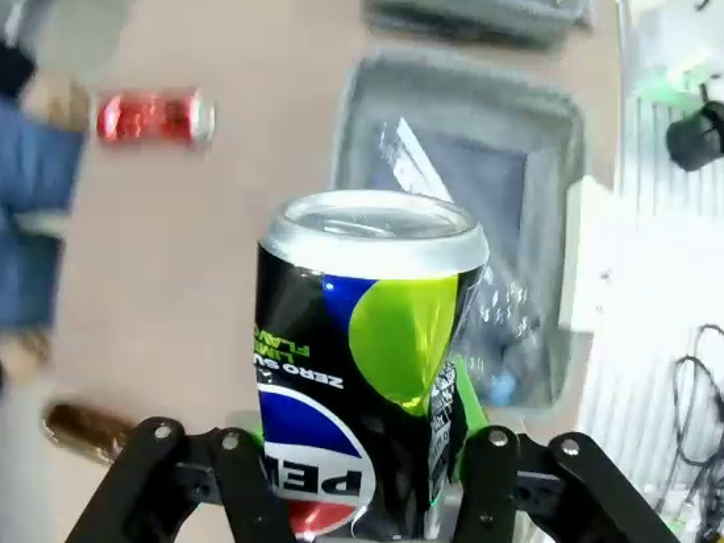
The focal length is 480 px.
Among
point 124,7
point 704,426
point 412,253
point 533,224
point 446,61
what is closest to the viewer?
point 412,253

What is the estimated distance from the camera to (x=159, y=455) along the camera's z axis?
9.8cm

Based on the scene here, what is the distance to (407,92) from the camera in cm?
43.7

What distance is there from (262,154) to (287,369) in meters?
0.412

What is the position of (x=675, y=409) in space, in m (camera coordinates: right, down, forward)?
(0.461, 0.202, 0.575)

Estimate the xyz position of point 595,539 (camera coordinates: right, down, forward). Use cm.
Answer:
(5.2, 6.0, 8.6)

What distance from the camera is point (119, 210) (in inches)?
18.95

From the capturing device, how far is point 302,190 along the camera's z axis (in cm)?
47.7

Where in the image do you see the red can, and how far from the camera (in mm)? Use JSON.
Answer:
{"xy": [153, 116], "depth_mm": 440}

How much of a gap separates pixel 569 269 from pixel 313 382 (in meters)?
0.350

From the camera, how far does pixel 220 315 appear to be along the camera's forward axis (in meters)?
0.474

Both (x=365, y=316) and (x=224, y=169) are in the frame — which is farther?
(x=224, y=169)

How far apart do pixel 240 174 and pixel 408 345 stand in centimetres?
42.2

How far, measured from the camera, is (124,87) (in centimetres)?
48.7

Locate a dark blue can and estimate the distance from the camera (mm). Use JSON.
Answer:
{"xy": [373, 364], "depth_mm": 99}

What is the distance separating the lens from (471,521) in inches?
3.23

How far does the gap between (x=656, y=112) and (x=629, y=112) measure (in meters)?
0.052

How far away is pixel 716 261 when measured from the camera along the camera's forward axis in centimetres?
59.2

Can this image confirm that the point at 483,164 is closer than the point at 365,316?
No
